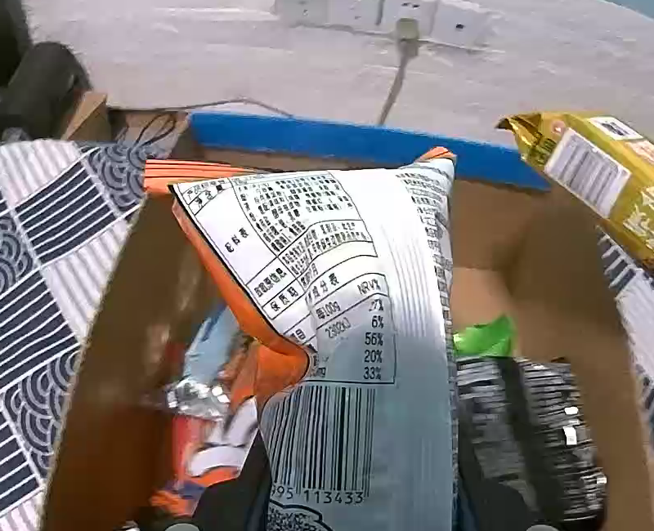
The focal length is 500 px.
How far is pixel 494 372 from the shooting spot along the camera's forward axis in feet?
0.676

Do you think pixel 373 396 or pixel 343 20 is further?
pixel 343 20

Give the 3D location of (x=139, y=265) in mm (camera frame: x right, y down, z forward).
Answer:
(-89, -1, 228)

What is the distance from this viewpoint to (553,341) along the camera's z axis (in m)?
0.263

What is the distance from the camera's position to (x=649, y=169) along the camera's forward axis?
0.472 feet

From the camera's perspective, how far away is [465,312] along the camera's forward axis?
12.98 inches

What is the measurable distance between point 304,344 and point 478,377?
0.456 ft

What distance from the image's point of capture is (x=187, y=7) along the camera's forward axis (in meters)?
0.761

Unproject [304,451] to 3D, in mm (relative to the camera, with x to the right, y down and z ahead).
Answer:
(-4, 33, 84)

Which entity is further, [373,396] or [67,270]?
[67,270]

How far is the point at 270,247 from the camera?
97 millimetres

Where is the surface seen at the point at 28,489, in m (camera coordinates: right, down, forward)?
(-0.189, 0.133, 0.248)

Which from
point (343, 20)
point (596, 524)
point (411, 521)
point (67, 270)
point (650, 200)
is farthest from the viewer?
point (343, 20)

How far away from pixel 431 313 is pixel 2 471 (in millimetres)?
301

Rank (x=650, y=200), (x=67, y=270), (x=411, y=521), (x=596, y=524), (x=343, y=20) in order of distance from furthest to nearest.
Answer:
(x=343, y=20), (x=67, y=270), (x=596, y=524), (x=650, y=200), (x=411, y=521)

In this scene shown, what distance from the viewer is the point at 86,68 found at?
0.862 meters

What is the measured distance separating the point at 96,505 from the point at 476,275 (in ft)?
0.921

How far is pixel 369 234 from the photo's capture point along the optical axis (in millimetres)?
98

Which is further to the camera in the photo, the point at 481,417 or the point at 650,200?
the point at 481,417

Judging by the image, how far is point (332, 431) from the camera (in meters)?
0.085

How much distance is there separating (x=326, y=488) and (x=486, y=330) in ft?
0.628

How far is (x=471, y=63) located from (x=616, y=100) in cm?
28.9

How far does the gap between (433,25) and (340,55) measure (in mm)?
169
